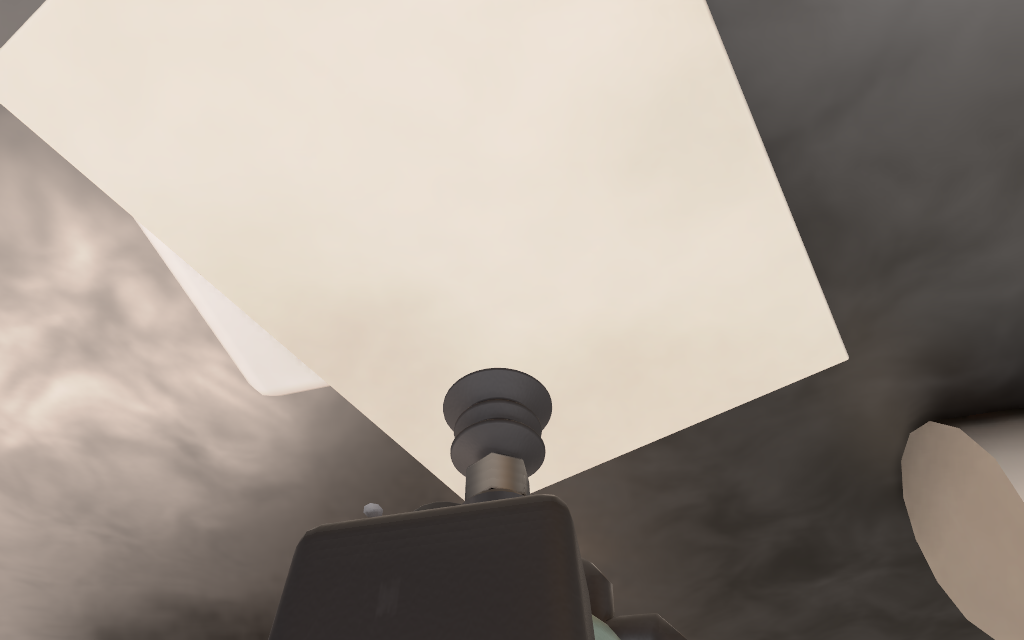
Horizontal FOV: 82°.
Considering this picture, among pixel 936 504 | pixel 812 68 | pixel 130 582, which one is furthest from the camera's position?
pixel 130 582

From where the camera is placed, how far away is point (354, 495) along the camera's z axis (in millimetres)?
330

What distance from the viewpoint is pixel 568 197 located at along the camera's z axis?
0.167 metres

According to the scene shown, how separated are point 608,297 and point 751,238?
0.152ft

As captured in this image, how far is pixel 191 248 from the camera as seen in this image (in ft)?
0.573

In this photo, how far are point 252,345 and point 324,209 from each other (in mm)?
63

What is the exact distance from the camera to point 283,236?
0.567 feet

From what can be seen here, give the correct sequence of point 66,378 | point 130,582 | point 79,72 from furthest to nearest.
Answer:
point 130,582, point 66,378, point 79,72

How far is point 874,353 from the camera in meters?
0.275

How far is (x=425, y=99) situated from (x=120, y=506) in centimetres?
31.5

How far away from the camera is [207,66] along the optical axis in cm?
14.4

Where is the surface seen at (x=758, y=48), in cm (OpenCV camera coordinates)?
(8.2, -9.0, 19.4)

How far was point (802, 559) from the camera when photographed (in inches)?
14.96

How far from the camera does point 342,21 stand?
0.139 metres

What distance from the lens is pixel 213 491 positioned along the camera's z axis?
32.6 cm

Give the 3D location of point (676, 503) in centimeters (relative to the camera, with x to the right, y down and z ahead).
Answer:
(9.6, 10.7, 34.1)

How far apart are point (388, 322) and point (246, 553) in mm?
255

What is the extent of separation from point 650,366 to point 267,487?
23.2cm

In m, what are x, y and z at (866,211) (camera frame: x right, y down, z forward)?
(0.140, -0.043, 0.231)

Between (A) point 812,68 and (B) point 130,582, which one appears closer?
(A) point 812,68

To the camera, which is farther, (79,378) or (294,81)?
(79,378)

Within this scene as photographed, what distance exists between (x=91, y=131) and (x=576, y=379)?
16.1cm

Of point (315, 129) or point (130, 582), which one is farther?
point (130, 582)
